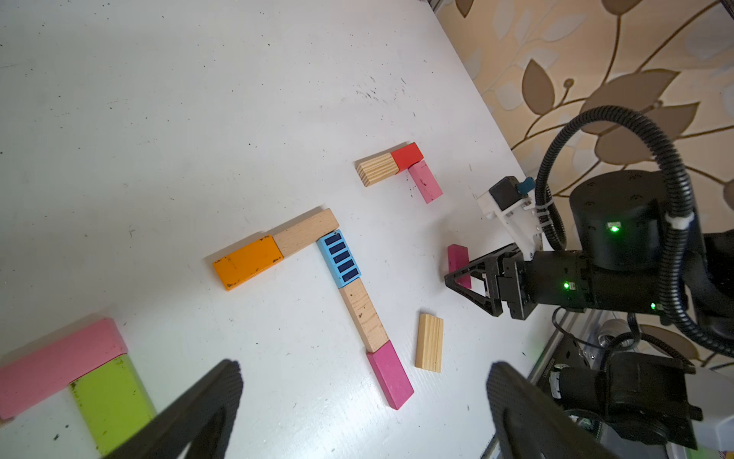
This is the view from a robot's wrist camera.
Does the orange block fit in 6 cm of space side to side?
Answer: yep
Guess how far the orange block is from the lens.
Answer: The orange block sits about 24.7 cm away.
